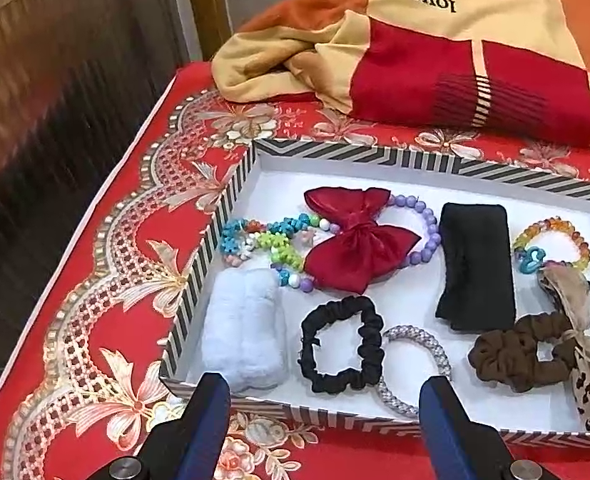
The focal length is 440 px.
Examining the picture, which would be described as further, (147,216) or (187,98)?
(187,98)

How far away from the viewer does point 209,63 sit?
0.548 m

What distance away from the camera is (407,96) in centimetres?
42.0

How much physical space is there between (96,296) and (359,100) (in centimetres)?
31.2

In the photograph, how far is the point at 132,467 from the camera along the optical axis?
7.5 cm

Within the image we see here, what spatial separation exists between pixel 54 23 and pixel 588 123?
61.7 centimetres

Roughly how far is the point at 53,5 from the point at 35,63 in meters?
0.077

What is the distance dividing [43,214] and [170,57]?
15.00 inches

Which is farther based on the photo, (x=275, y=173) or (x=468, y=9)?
(x=468, y=9)

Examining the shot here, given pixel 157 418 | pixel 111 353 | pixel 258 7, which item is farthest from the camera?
pixel 258 7

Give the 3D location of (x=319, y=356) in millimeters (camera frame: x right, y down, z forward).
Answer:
(16, 76, 284)

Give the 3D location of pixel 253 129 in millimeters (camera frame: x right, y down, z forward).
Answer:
(-44, -117, 456)

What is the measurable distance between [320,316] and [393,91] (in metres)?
0.258

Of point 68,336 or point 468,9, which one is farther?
point 468,9

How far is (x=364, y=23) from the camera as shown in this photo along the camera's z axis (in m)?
0.446

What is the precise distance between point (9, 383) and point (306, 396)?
0.790 feet

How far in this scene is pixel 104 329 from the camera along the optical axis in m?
0.314

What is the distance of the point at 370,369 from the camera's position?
259mm

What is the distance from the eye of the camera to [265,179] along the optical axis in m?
0.399

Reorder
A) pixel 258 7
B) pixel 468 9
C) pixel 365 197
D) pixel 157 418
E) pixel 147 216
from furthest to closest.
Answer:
pixel 258 7, pixel 468 9, pixel 147 216, pixel 365 197, pixel 157 418

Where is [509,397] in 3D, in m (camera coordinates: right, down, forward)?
(0.141, 0.101, 0.251)

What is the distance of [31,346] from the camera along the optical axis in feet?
1.015

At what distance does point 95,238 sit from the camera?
1.235ft
